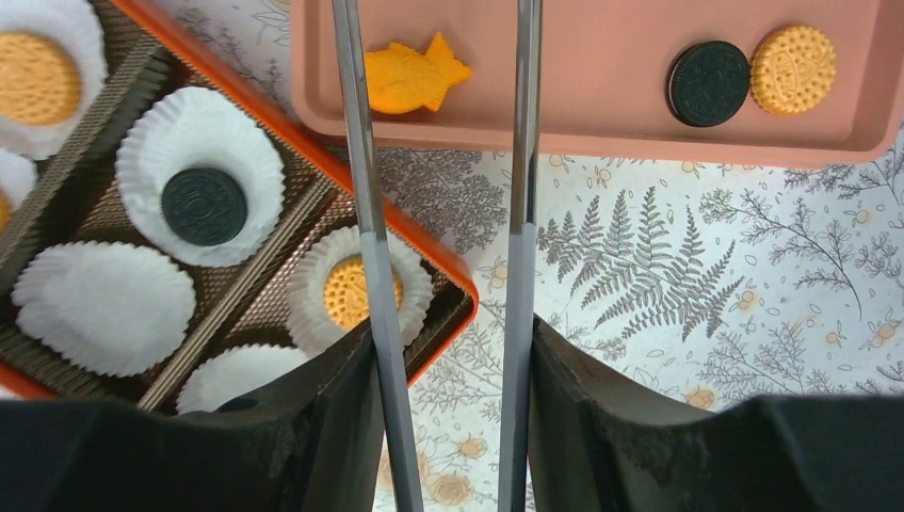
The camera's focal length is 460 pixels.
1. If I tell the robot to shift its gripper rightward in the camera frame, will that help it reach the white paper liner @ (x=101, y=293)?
No.
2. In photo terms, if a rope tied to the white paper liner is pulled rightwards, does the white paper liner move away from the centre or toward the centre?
Toward the centre.
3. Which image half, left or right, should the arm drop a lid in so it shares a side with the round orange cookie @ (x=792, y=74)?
Right.
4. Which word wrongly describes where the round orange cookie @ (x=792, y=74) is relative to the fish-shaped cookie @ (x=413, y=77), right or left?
Left.
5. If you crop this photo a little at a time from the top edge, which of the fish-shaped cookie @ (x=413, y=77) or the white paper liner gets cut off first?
The fish-shaped cookie.
